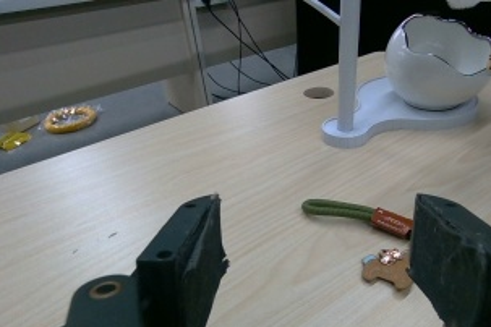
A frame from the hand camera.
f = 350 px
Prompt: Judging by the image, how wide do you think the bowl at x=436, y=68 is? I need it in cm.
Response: about 12.8cm

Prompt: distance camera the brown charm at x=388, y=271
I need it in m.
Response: about 0.267m

